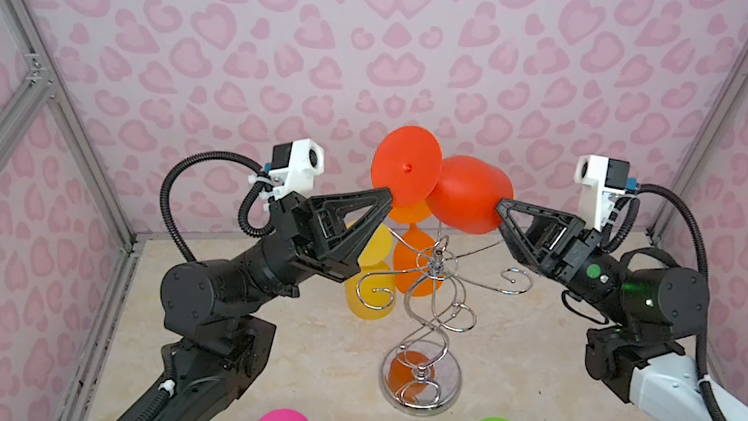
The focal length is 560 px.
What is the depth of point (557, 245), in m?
0.574
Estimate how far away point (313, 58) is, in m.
0.966
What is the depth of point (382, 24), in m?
0.924
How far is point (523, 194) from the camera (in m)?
1.192
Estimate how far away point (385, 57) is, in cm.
97.0
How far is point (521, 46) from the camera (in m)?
0.950
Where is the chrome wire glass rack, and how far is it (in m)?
(421, 376), 0.984 m
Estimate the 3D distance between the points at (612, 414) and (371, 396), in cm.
41.3
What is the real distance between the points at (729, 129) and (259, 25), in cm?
86.5
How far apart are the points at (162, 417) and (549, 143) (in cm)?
90.4
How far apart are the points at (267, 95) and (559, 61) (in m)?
0.519
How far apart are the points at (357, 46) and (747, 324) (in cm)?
84.9
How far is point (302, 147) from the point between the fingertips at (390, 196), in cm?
11.1
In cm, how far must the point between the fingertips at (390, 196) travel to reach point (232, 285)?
16.8
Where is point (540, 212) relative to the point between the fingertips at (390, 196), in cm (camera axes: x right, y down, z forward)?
15.8, 0.8, 5.8
